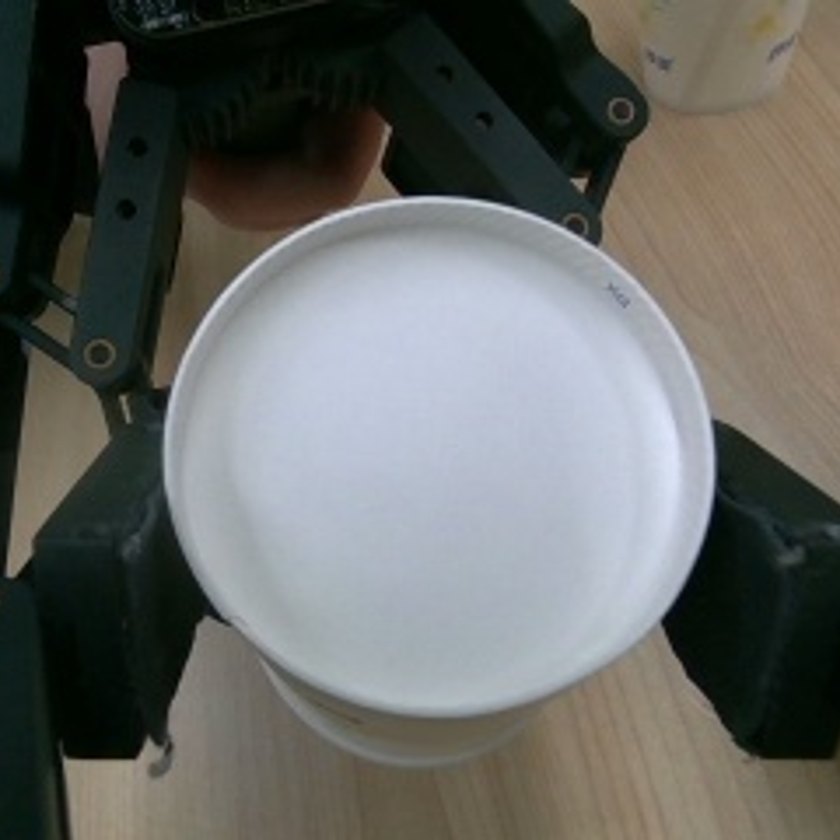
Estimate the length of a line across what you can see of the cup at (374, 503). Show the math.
True size ≈ 5.4 cm
Edge pixels: (220, 616), (653, 301)
Size in the image = √((653 − 220)² + (616 − 301)²) = 535 px
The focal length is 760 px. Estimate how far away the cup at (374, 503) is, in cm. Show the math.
Depth = focal length × true size / size in the image = 760 × 5.4 / 535 = 7.7 cm
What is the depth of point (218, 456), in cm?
7.8
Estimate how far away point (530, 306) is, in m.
0.082
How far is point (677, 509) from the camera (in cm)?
7.6
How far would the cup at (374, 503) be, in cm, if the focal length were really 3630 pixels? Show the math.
Depth = focal length × true size / size in the image = 3630 × 5.4 / 535 = 36.6 cm
